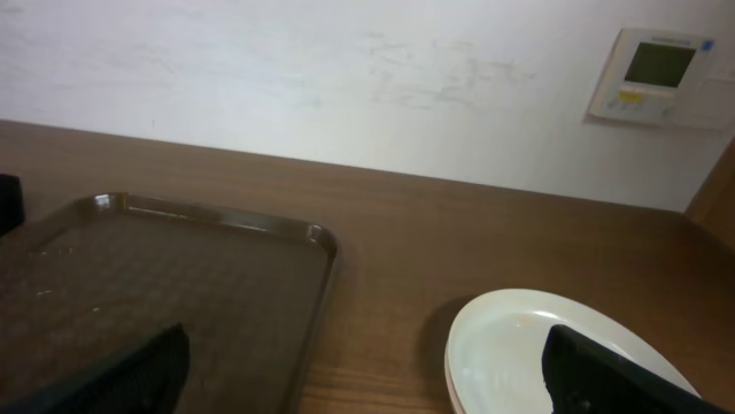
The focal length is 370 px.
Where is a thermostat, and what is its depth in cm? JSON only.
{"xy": [650, 75], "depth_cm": 53.0}
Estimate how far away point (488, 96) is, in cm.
56.5
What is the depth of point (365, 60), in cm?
55.2
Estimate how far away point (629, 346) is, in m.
0.321
